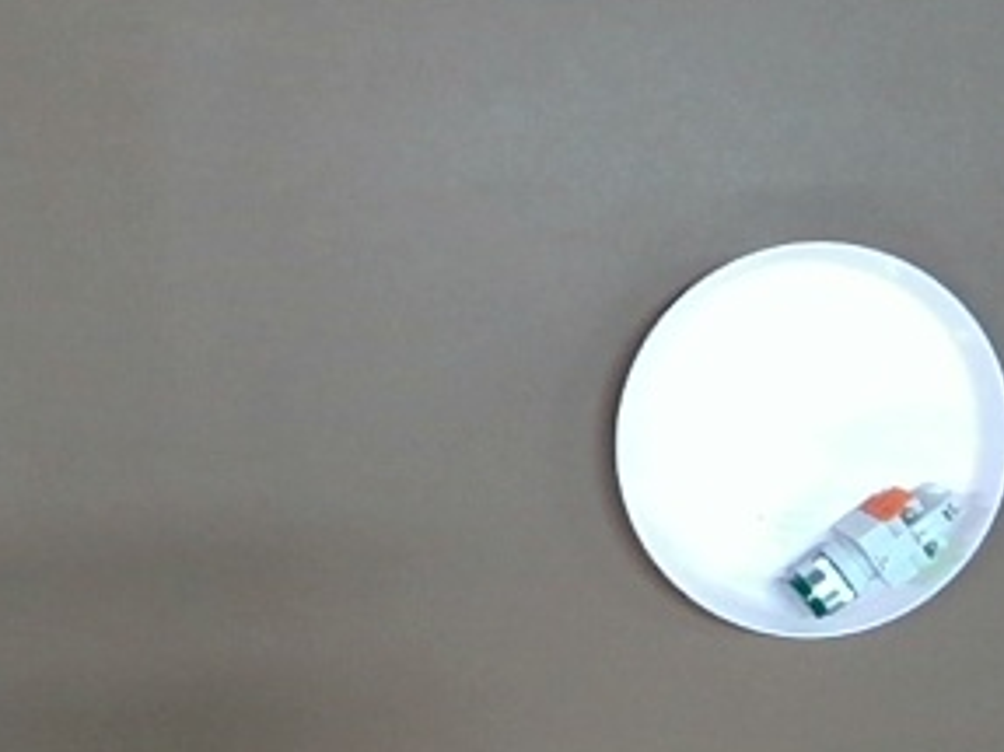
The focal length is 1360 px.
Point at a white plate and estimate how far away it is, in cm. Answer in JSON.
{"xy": [816, 379], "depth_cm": 63.7}
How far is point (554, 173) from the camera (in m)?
0.635
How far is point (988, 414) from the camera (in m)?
0.631
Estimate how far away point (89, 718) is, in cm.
65.9
